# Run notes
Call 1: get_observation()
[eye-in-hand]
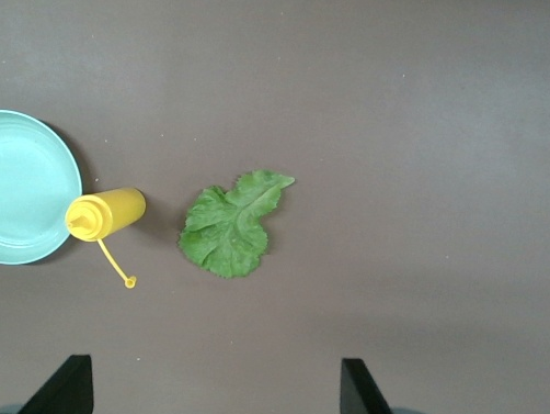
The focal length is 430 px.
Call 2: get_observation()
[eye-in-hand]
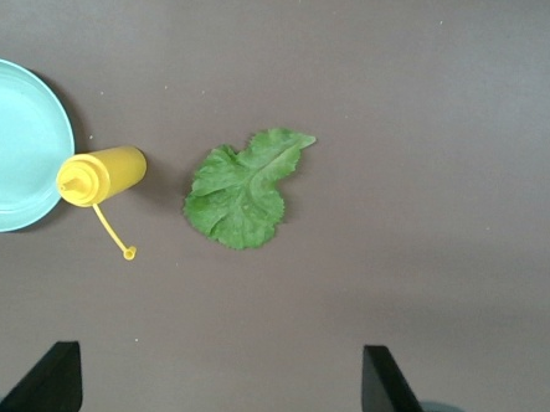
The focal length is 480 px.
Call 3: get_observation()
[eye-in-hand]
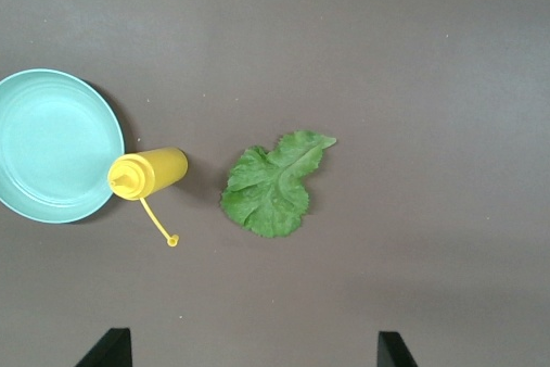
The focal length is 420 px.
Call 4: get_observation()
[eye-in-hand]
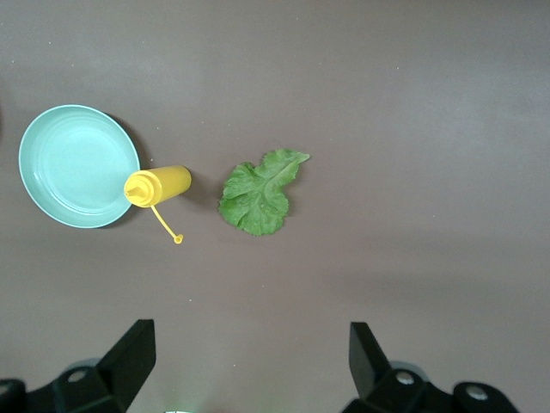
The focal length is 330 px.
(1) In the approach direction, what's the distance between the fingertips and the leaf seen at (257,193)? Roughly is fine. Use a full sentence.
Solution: Measured along the approach axis, the fingertips are short of the leaf seen at (257,193) by 39 cm.
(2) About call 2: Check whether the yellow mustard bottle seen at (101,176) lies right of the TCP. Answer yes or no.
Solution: no
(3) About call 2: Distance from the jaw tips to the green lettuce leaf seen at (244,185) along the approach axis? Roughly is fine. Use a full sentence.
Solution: In the gripper's forward direction, the gap from the tips to the green lettuce leaf seen at (244,185) measures 39 cm.
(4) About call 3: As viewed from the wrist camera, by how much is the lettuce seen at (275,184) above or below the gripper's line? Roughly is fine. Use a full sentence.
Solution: The up/down offset of the lettuce seen at (275,184) from the tool axis, in the gripper frame, is 2 cm up.
